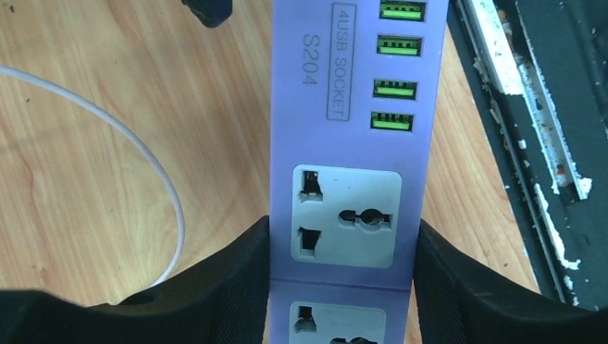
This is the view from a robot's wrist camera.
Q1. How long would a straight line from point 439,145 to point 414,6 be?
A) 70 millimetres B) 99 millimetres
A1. B

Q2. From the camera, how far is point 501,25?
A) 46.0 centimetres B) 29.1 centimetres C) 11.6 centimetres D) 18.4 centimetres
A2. D

